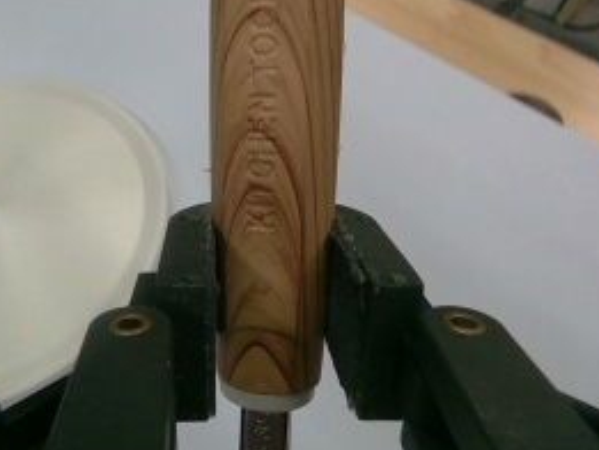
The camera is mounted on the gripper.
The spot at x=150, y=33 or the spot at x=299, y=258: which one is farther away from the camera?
the spot at x=150, y=33
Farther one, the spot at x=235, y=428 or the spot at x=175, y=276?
the spot at x=235, y=428
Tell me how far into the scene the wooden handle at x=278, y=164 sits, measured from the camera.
8.5 cm
